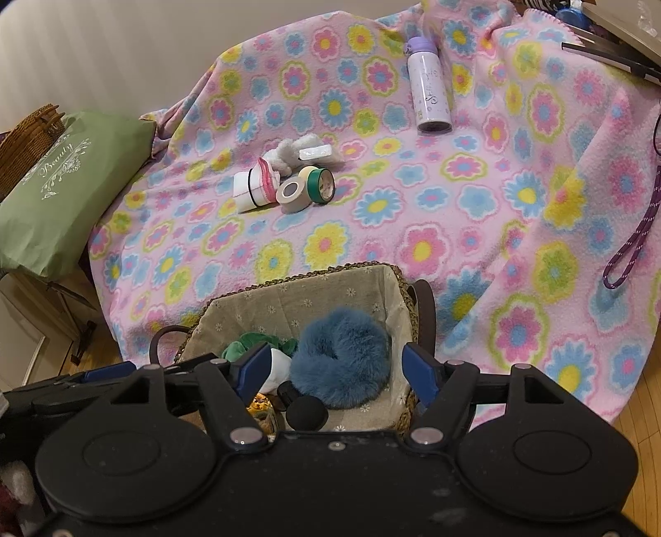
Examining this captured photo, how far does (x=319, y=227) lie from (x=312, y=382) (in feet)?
0.611

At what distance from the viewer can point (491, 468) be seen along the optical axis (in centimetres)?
4.3

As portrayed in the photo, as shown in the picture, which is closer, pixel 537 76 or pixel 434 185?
pixel 537 76

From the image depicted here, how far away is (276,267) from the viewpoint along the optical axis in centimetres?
36.2

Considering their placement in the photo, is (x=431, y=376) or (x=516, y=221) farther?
(x=516, y=221)

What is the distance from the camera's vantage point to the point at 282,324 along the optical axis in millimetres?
358

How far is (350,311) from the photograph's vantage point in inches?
12.69

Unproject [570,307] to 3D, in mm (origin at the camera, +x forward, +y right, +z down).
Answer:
(236, 223, 34)

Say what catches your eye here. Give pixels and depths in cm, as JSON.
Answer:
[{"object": "earmuffs", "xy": [343, 355], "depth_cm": 28.9}]

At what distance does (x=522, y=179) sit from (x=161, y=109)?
31.86 inches

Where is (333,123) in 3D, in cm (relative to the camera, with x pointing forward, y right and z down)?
(54.7, -1.1, -28.6)

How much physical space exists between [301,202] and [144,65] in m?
0.612

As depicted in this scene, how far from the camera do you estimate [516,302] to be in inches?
10.30

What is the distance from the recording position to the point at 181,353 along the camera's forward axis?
0.295m

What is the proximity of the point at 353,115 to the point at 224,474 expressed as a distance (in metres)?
0.595

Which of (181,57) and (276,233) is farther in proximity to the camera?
(181,57)

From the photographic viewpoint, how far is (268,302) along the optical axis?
0.349 metres

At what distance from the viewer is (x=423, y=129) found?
50.4 centimetres
